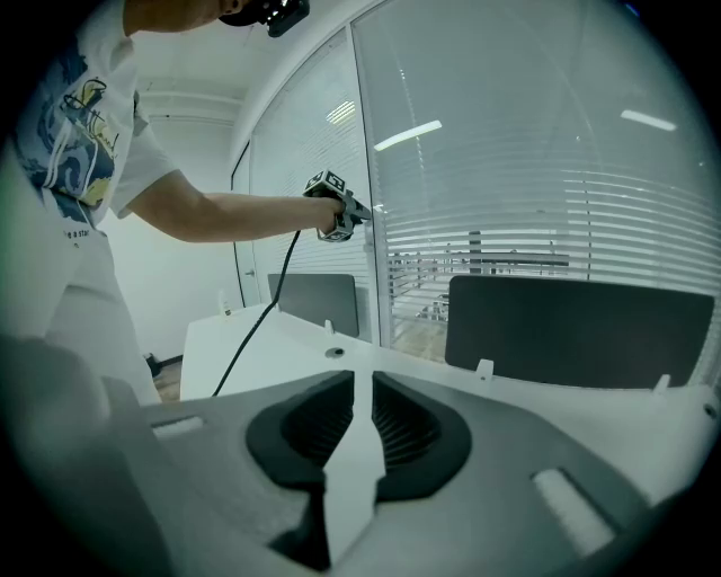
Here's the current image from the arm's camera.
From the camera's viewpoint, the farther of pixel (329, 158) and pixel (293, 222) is pixel (329, 158).
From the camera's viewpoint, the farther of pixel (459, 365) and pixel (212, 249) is pixel (212, 249).
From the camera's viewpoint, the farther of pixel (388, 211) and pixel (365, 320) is pixel (365, 320).
